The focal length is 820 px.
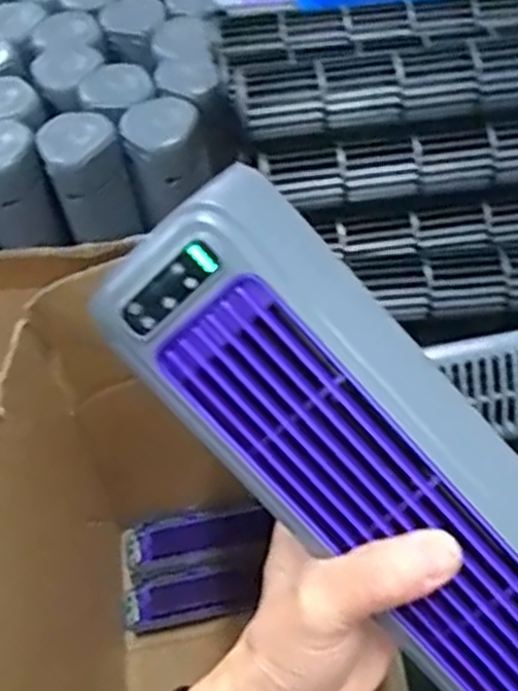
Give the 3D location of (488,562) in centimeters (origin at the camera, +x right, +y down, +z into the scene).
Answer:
(8.2, 7.7, 29.2)

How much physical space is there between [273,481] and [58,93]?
663 mm

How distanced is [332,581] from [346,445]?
48 millimetres

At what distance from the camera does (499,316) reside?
0.46 m

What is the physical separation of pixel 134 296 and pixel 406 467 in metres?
0.11

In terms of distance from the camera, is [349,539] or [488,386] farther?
[488,386]

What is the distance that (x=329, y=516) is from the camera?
297 mm

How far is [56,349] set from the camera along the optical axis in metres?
0.87

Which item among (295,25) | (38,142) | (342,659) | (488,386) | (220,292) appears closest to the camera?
(220,292)

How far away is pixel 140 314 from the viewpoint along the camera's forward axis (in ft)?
0.93

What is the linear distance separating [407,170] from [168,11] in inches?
22.27

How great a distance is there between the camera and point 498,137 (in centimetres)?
46.4

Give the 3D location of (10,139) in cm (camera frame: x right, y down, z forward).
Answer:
(-23.7, -19.8, 79.2)

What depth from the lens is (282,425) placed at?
290 mm

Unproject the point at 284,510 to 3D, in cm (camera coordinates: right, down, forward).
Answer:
(1.0, 6.0, 30.3)

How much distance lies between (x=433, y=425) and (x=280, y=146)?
0.620 ft

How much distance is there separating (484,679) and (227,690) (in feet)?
0.32

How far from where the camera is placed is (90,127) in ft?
2.67

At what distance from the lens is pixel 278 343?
0.28m

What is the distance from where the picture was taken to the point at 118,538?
43.84 inches

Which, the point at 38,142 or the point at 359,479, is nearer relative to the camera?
the point at 359,479

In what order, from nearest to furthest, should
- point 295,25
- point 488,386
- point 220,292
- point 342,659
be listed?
point 220,292 → point 342,659 → point 488,386 → point 295,25

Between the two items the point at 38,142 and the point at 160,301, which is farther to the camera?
the point at 38,142
